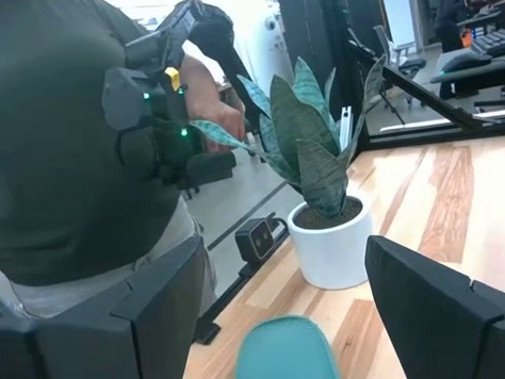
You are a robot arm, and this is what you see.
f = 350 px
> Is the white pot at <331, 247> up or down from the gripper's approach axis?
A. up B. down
B. down
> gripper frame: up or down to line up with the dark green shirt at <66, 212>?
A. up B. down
B. down
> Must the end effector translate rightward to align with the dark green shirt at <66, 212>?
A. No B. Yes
A. No
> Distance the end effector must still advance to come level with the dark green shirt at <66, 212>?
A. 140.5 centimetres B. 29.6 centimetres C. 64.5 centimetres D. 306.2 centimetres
B. 29.6 centimetres
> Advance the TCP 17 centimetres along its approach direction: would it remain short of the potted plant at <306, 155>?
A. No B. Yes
B. Yes
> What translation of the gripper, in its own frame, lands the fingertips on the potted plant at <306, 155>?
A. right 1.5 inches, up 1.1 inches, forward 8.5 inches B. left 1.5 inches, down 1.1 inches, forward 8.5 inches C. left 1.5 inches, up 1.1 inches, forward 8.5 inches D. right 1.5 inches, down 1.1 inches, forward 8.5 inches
D. right 1.5 inches, down 1.1 inches, forward 8.5 inches
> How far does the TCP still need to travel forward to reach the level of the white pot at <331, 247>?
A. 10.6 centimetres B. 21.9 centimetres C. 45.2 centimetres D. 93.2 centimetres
B. 21.9 centimetres
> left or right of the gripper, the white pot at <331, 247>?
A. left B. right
B. right
